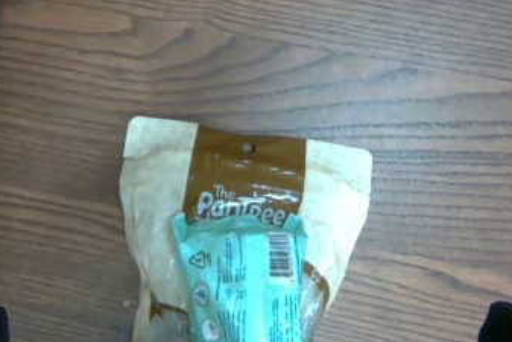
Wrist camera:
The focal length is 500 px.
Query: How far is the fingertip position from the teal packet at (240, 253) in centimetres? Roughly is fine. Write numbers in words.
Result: seventeen centimetres
